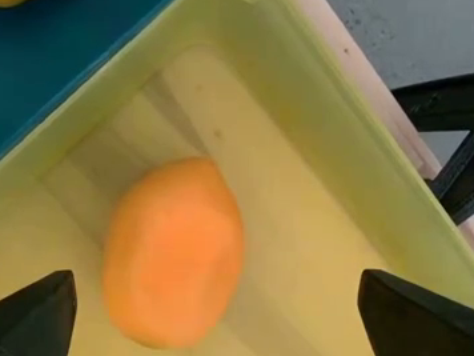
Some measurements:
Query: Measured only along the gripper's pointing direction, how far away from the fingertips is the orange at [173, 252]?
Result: 4.1 centimetres
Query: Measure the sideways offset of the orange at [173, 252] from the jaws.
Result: 1.3 centimetres left
